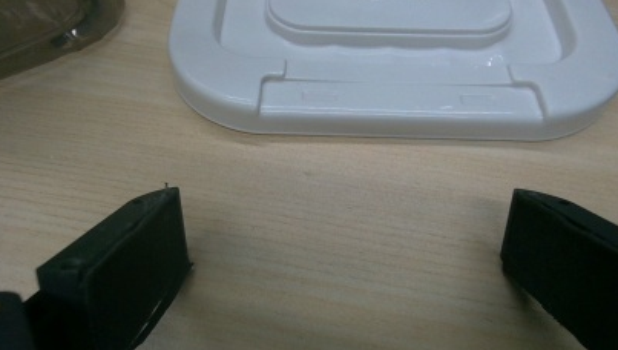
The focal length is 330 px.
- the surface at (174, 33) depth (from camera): 0.121 m
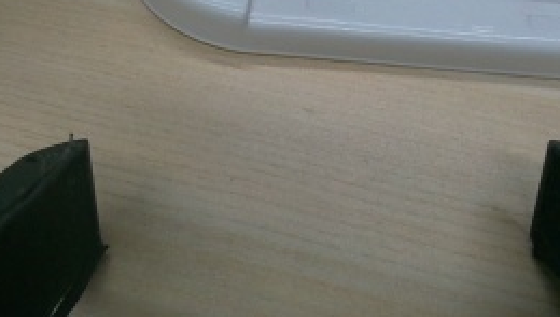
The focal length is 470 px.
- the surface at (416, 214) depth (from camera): 0.101 m
